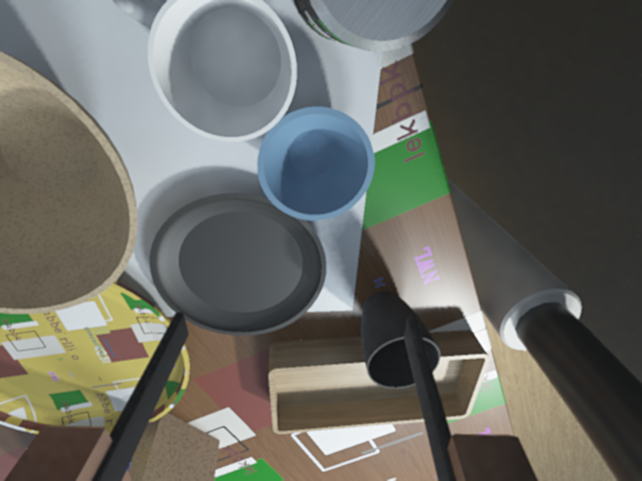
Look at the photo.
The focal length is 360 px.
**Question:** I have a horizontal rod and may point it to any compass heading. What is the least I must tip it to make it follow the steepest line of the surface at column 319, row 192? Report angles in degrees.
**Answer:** 59

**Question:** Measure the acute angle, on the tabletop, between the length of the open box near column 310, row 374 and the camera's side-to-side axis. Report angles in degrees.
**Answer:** 1

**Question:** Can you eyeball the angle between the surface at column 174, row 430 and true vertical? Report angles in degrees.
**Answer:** 0

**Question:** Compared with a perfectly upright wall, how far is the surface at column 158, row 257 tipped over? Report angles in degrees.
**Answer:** 52

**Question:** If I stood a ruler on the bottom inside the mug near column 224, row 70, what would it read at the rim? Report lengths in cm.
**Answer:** 7

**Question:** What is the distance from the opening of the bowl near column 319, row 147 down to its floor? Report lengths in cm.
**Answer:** 3

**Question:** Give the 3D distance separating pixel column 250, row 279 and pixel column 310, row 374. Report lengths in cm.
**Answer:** 15

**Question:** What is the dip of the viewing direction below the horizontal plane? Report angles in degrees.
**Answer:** 59

